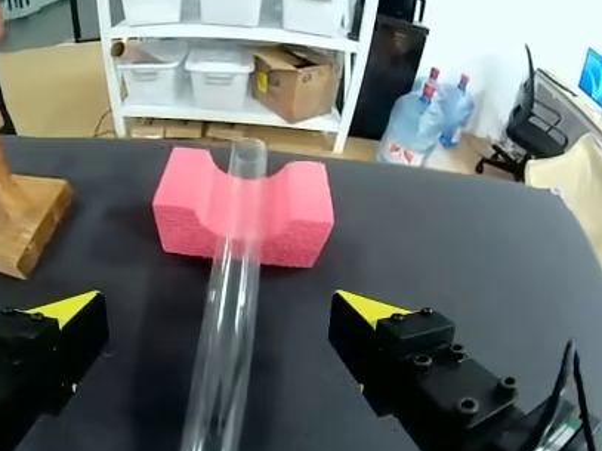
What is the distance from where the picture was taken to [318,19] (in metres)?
1.06

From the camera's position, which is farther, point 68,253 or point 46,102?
point 46,102

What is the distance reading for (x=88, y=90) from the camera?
1.62m

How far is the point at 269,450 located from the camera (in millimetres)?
103

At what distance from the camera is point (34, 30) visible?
201.3 centimetres

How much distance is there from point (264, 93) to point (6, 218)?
1426 millimetres

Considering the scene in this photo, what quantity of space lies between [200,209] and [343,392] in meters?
0.11

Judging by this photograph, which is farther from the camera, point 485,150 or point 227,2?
point 485,150

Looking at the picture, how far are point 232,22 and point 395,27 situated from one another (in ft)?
2.54

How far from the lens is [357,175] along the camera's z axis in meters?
0.23

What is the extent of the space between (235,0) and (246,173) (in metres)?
1.17

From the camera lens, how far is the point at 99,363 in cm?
10.6

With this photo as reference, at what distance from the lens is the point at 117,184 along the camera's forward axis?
0.17 m

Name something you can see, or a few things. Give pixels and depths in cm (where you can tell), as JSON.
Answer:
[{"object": "clear test tube", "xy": [224, 346]}, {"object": "pink foam block", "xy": [296, 224], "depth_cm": 13.9}, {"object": "counter", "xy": [441, 256], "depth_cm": 19.5}]

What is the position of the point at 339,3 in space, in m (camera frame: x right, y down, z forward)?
(0.201, -0.845, 0.997)

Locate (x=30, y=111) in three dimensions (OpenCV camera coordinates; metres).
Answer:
(-1.747, -0.721, 1.376)

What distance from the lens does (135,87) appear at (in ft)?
3.96
